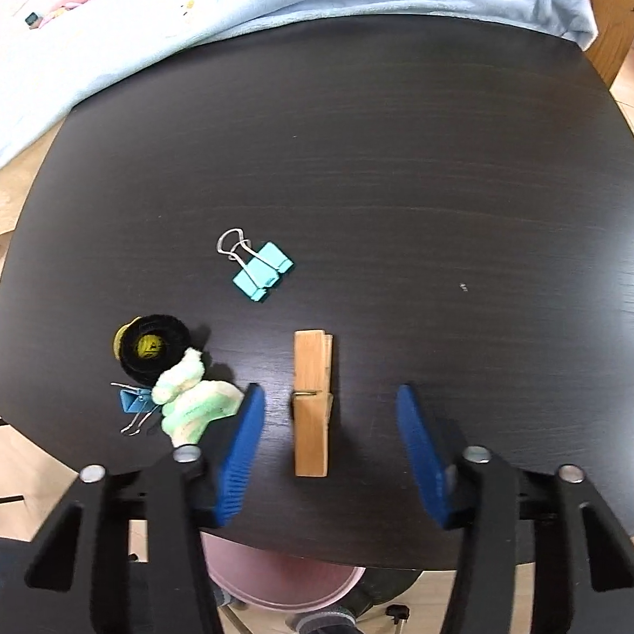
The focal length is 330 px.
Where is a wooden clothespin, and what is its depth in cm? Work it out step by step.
Position in the image: (313, 345)
Endpoints: (292, 403), (331, 403)
Size in the image = 331 - 292 = 39 px
True size ≈ 1.6 cm
Distance from the camera = focal length · true size / size in the image = 330 · 1.6 / 39 = 13.5 cm
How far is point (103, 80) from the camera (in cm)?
25.1
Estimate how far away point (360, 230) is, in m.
0.155
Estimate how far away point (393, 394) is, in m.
0.134
